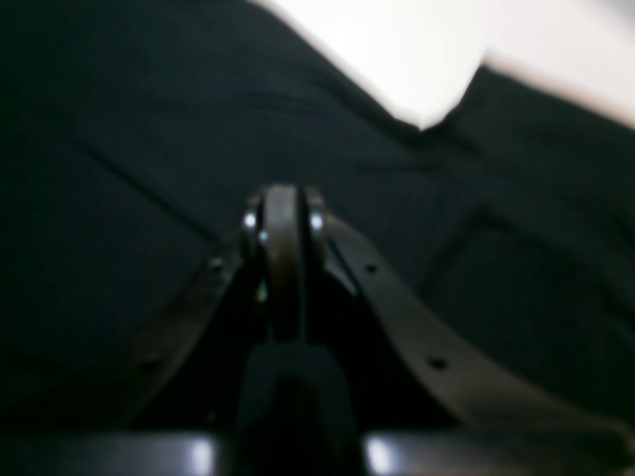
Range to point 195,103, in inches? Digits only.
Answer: 9.8
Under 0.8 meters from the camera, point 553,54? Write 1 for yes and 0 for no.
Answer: 1
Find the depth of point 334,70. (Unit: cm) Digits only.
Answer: 28.6
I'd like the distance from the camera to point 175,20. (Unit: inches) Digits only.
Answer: 10.6
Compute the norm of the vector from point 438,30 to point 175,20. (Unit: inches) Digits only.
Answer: 8.7
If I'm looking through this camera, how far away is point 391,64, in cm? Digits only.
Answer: 30.0
